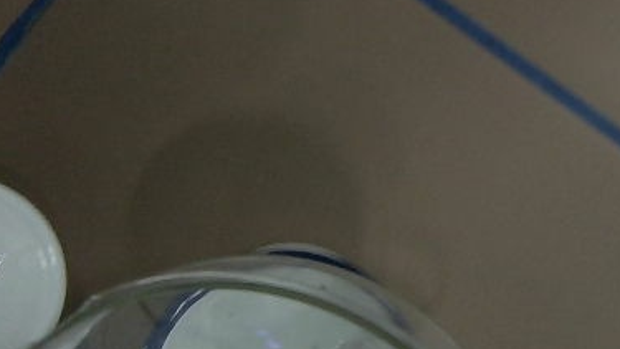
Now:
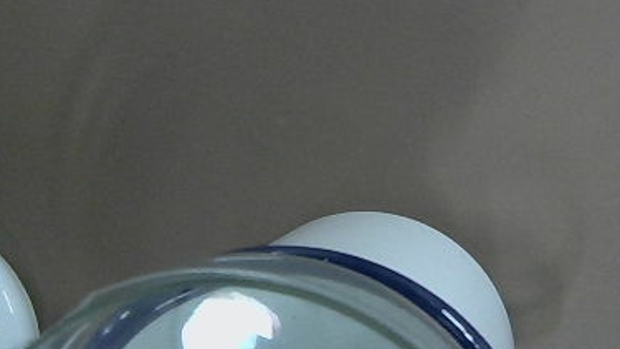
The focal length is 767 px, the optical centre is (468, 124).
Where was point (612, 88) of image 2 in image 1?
[476, 203]
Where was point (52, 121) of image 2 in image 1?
[106, 152]
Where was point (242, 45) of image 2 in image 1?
[249, 129]
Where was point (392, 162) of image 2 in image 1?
[331, 223]
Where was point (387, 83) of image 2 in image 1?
[338, 172]
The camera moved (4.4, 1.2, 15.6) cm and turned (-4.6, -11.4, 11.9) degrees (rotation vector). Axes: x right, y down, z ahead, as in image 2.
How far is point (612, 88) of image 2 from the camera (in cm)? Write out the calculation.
In image 1: (476, 203)
Lens distortion: small
With the camera's turn undone = (476, 203) rotated by (4.6, 11.4, -11.9) degrees = (640, 123)
Parallax in y = 123 - 88 = 35 px
Pixels from centre = 123 - 124 = -1 px
Depth = (focal length * move down - pixels from centre * move ahead) / parallax = (767 * 1.2 - (-1) * 15.6) / 35 = (920.4 - (-15.6)) / 35 = 936 / 35 = 26.7 cm
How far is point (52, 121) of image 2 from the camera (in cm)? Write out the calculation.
In image 1: (106, 152)
Lens distortion: small
With the camera's turn undone = (106, 152) rotated by (4.6, 11.4, -11.9) degrees = (285, 145)
Parallax in x = 285 - 52 = 233 px
Pixels from centre = 285 - 468 = -183 px
Depth = (focal length * move right - pixels from centre * move ahead) / parallax = (767 * 4.4 - (-183) * 15.6) / 233 = (3374.8 - (-2854.8)) / 233 = 6229.6 / 233 = 26.7 cm
